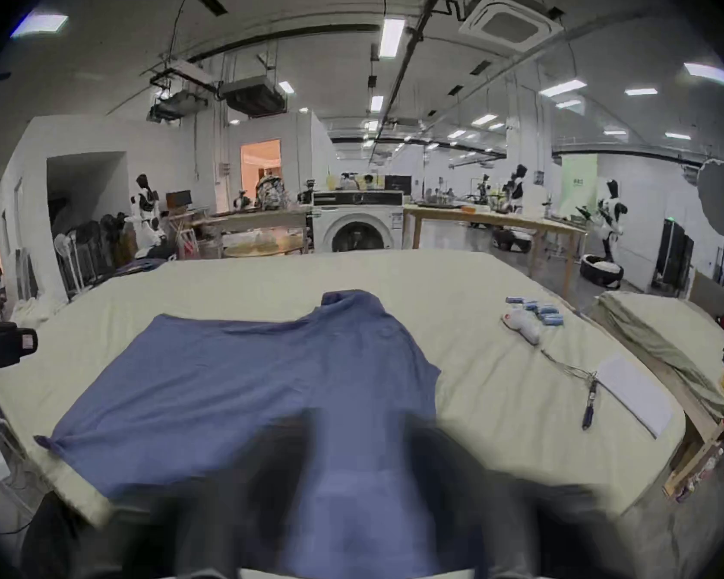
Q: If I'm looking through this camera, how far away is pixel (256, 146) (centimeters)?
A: Its depth is about 556cm.
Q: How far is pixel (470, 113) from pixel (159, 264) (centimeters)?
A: 902cm
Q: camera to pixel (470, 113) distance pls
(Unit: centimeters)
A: 626cm or so.
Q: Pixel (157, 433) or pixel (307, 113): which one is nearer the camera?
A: Pixel (157, 433) is in front.
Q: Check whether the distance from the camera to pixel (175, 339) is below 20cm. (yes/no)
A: no
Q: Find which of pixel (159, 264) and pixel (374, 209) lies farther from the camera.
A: Looks like pixel (374, 209).
